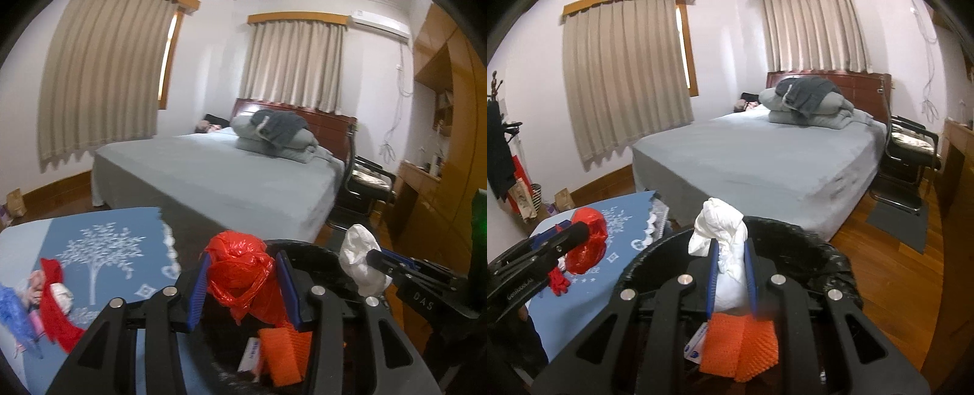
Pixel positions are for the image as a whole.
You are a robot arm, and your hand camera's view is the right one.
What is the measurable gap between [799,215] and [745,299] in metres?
0.424

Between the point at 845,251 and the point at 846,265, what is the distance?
76.0cm

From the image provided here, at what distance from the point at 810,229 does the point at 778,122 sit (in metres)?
1.211

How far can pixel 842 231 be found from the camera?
91.8cm

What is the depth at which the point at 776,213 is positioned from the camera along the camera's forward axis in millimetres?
468

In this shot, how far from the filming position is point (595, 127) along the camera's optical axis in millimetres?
1558

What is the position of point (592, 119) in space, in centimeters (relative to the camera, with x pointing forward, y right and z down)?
(149.5, -154.1, -88.4)

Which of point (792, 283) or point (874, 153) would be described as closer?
point (792, 283)

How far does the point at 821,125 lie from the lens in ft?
3.842

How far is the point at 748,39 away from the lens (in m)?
2.203

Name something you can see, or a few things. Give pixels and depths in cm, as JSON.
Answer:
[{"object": "black bin", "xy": [837, 261], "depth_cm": 21.0}]

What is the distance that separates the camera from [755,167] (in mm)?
664

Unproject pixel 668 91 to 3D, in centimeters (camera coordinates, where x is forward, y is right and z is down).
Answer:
(194.1, -78.8, -134.8)

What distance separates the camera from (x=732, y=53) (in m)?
2.322

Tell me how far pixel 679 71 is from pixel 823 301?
2.605m

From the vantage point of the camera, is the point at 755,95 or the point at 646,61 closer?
the point at 646,61

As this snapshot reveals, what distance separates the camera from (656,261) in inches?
11.41
